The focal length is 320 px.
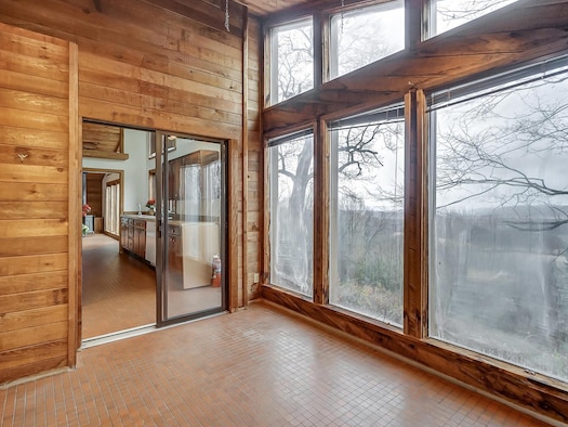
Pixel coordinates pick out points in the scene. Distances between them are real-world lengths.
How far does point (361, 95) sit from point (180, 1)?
211 centimetres

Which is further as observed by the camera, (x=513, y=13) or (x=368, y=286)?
(x=368, y=286)

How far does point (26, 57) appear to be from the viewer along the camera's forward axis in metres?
2.26

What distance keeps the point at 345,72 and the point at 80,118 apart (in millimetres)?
2477

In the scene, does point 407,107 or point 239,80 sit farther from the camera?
point 239,80

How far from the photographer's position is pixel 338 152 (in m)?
3.23

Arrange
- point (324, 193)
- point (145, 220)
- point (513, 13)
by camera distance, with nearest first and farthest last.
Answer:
point (513, 13), point (324, 193), point (145, 220)

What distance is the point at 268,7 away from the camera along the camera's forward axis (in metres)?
3.60

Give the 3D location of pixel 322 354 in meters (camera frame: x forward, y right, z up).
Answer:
(2.73, 0.33, -1.20)

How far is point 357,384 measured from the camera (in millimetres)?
2311

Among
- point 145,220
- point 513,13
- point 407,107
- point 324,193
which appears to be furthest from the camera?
point 145,220

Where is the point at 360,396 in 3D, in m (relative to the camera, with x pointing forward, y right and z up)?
(2.18, 0.51, -1.22)

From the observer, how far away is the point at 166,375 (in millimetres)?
2366

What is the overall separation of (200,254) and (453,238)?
8.63ft

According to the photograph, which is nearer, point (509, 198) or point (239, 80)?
point (509, 198)

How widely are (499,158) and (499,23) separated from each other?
88cm

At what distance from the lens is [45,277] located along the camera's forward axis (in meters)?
2.38

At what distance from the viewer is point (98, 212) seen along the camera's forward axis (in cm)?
1237

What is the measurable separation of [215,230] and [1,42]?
2435 mm

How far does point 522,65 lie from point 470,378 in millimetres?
2102

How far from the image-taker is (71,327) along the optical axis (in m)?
2.47

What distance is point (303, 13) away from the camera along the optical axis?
11.4ft

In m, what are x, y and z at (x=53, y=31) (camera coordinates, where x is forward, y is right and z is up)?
(2.49, -1.89, 1.49)
